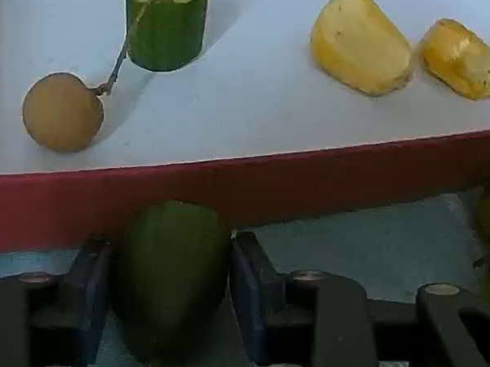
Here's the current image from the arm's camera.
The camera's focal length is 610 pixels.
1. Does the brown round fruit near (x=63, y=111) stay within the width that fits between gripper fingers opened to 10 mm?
Nope
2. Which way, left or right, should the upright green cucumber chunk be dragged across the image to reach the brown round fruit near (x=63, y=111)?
Left
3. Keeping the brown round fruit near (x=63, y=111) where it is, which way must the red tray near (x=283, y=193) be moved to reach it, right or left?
Left
